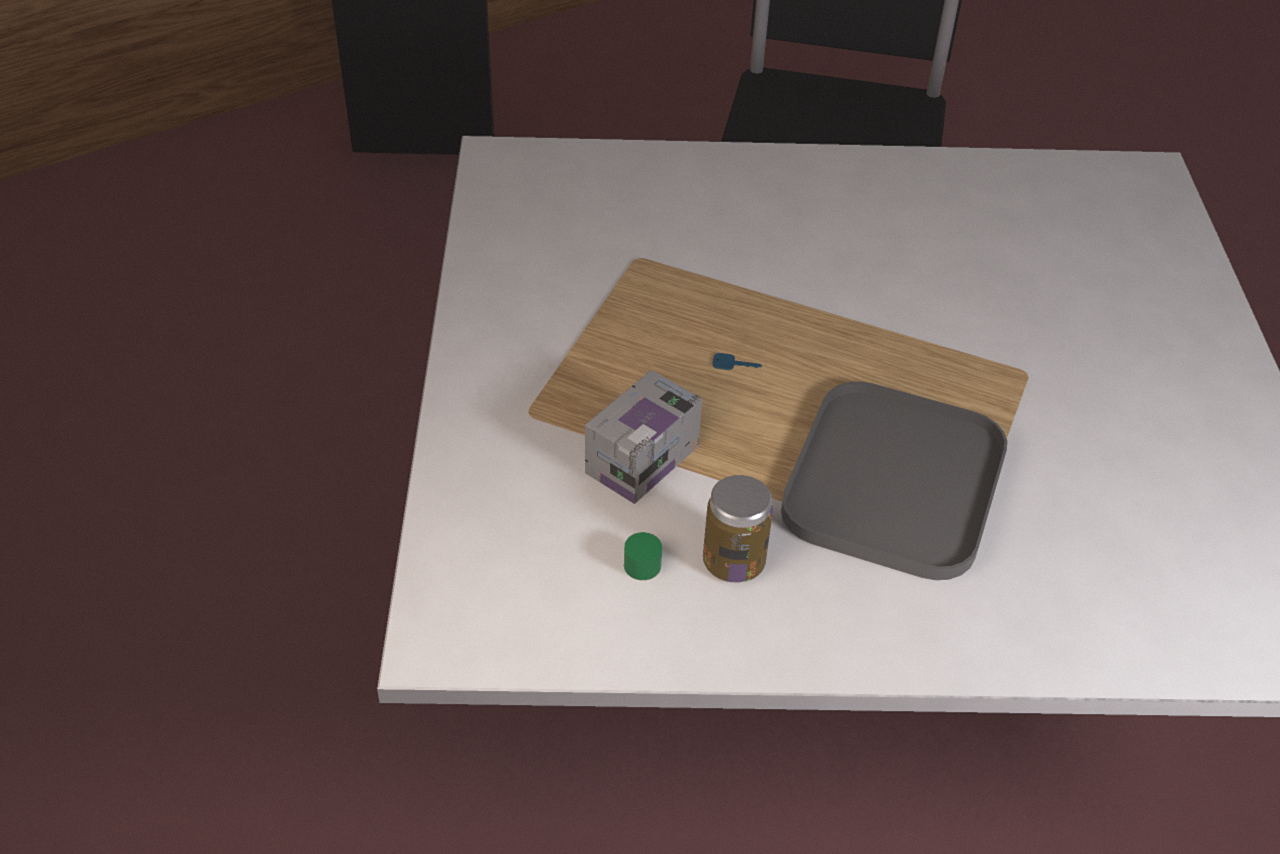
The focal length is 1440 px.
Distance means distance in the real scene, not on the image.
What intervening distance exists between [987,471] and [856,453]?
14.8 cm

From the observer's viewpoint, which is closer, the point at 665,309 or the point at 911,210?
the point at 665,309

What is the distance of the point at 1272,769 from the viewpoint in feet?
8.023

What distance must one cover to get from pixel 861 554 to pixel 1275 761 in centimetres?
133.1

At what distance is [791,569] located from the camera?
60.10 inches

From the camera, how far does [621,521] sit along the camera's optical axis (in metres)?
1.567

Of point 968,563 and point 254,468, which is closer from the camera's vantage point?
point 968,563

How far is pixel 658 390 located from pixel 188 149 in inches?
95.63

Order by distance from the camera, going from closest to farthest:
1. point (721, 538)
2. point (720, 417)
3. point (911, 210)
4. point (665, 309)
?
point (721, 538) → point (720, 417) → point (665, 309) → point (911, 210)

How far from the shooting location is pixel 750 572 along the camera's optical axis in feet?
4.913

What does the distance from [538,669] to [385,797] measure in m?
1.054

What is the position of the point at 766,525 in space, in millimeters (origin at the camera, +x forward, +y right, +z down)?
(1458, 128, 100)

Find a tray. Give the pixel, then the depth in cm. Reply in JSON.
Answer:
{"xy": [895, 480], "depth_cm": 161.4}

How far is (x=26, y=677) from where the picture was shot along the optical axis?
2508 millimetres

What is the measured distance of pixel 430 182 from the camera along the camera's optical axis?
11.667 ft

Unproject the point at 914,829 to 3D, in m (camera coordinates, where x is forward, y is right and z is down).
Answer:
(2.348, 0.448, 0.657)

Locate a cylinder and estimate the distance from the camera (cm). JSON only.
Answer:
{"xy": [642, 556], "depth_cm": 149.3}

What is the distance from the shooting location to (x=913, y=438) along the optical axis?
1.661 metres

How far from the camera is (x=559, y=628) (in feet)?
4.804
